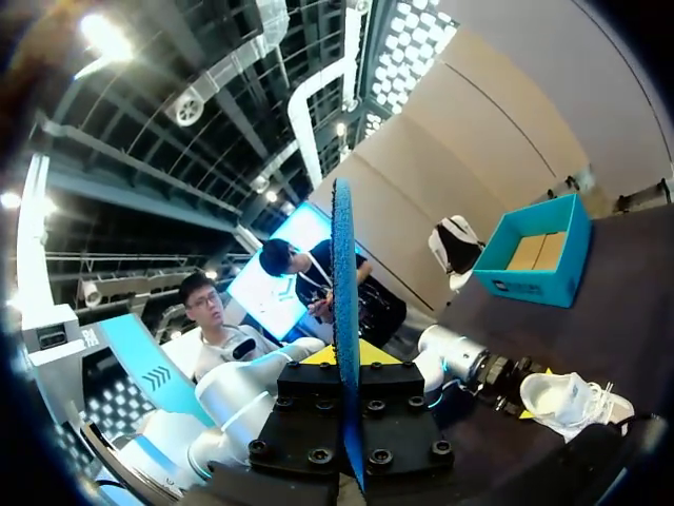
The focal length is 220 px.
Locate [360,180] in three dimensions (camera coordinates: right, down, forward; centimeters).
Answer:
(8.2, -74.6, 202.1)

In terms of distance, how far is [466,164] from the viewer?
2.037 m

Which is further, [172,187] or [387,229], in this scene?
[172,187]

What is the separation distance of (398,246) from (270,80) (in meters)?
5.625

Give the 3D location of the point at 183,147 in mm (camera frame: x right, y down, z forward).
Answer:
(-4225, -2817, 3836)

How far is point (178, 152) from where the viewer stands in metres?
3.790

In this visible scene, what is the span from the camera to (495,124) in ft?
5.029

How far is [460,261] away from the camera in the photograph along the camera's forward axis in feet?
5.552

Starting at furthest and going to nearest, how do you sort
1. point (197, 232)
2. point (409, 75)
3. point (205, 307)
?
point (197, 232)
point (409, 75)
point (205, 307)

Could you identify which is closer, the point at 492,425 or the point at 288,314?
the point at 492,425

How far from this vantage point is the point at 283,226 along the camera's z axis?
5.855ft

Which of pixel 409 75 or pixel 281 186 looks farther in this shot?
pixel 281 186

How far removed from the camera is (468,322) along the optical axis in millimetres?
730

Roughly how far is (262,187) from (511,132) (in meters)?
6.442

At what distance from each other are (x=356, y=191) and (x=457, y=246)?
1041 mm

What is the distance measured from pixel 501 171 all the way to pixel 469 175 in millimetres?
389

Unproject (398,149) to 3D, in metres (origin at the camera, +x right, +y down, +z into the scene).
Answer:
(0.467, -1.105, 2.004)

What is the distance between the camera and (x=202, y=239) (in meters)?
6.311

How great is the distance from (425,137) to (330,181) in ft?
3.703

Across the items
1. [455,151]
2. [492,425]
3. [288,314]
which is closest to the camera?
[492,425]

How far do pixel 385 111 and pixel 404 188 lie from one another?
5013 mm

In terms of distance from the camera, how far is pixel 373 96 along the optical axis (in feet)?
17.189

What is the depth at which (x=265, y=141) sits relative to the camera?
5694 mm
